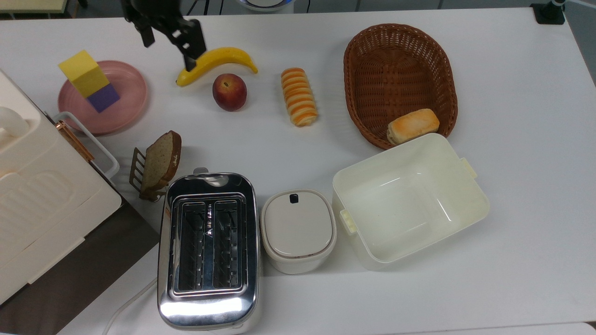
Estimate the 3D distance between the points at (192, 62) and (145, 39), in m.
0.100
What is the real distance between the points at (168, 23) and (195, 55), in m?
0.058
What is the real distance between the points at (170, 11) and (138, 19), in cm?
8.2
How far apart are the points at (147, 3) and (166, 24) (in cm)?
5.3
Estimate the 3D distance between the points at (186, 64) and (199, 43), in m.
0.051
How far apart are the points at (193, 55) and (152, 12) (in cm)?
8.6
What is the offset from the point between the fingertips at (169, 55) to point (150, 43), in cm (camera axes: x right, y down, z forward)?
-3.6, -2.3, 0.8
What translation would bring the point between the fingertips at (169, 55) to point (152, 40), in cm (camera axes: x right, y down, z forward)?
-3.3, -2.8, 0.7
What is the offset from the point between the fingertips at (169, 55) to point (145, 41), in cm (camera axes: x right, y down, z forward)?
-4.0, -2.3, -0.8
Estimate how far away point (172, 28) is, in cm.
63.5
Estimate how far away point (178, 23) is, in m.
0.630
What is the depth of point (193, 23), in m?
0.621
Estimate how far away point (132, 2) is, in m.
0.598
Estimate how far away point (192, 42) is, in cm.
63.3
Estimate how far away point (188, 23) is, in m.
0.621
